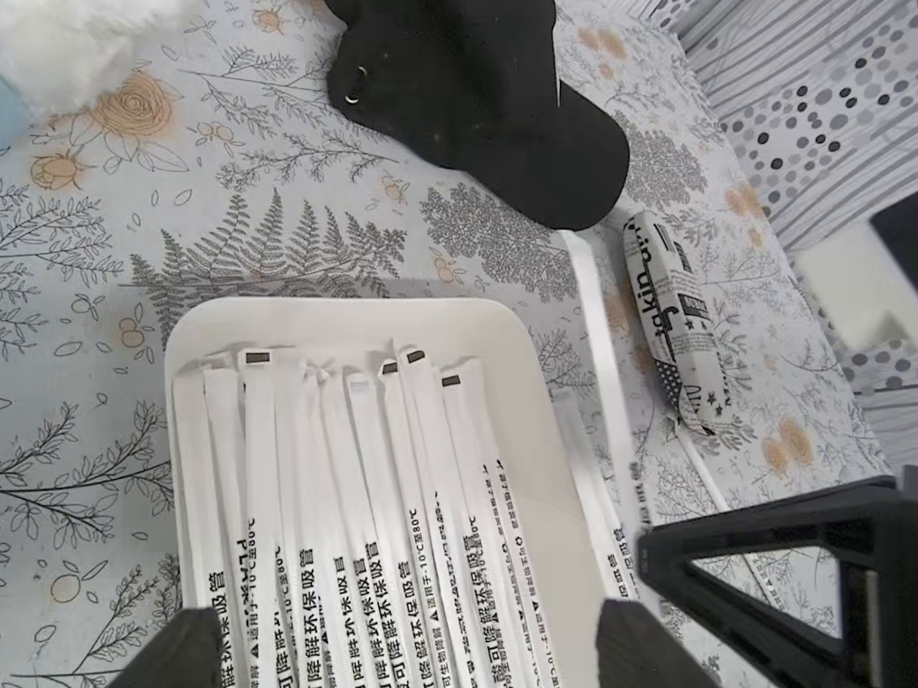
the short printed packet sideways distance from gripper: right 19.0 cm
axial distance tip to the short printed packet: 28.3 cm
